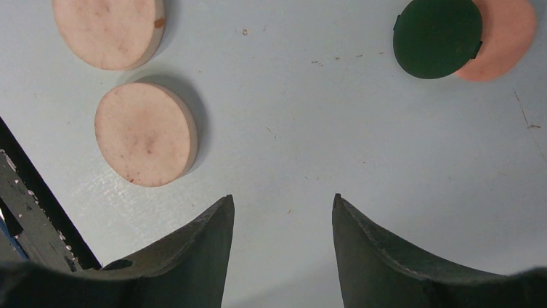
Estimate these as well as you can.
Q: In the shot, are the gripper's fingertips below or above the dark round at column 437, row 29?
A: below
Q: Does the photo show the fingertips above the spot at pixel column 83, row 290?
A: yes
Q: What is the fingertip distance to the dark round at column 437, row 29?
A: 14.4 cm
